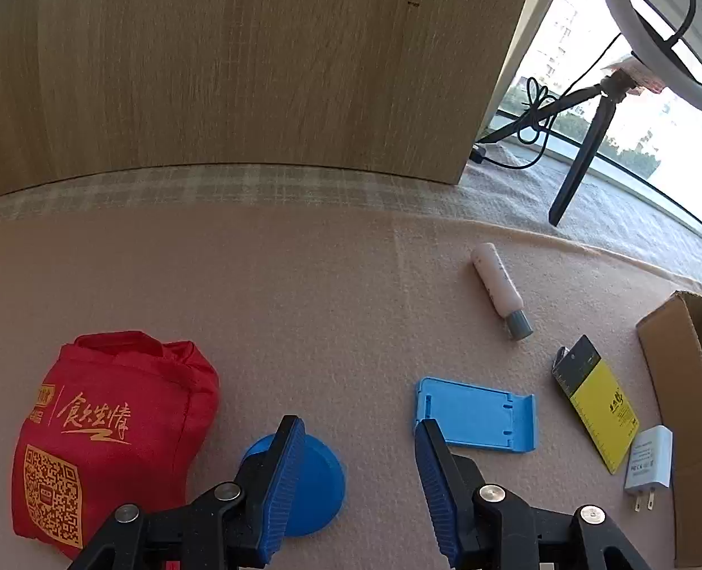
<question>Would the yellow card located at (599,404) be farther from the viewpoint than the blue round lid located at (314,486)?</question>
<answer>Yes.</answer>
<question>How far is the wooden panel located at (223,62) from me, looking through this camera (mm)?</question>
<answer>Looks like 207 millimetres.</answer>
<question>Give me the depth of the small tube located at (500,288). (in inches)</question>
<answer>Around 8.7 inches.</answer>
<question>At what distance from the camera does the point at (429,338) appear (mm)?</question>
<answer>The point at (429,338) sits about 206 millimetres away.</answer>
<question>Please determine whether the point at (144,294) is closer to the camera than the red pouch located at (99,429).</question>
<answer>No.</answer>
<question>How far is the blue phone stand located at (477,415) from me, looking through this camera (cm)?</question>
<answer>17.8 centimetres.</answer>
